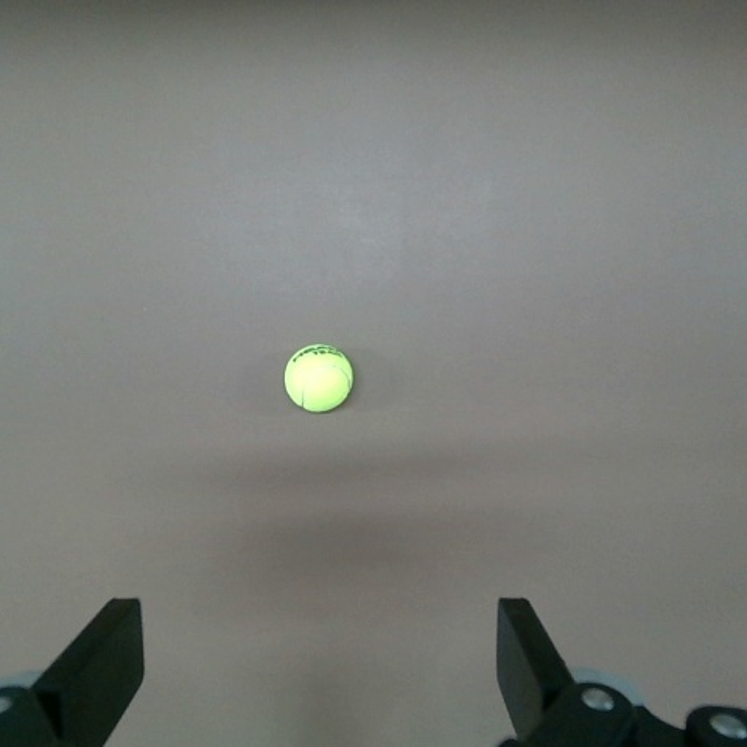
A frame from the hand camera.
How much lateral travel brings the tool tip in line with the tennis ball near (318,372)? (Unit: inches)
Left by 1.2 in
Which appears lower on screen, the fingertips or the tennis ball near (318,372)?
The fingertips
